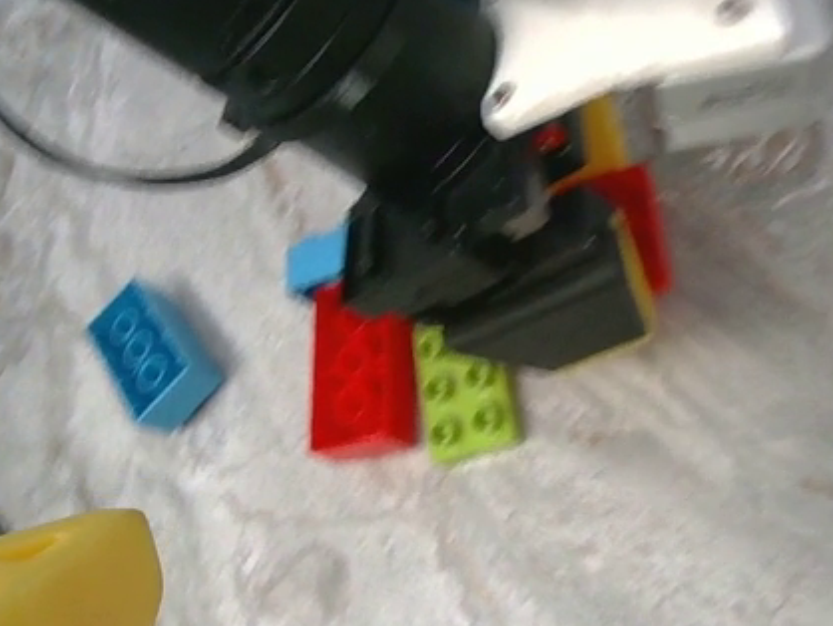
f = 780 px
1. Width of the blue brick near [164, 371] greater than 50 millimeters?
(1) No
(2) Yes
1
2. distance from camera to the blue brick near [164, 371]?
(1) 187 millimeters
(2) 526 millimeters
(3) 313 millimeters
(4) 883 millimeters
3
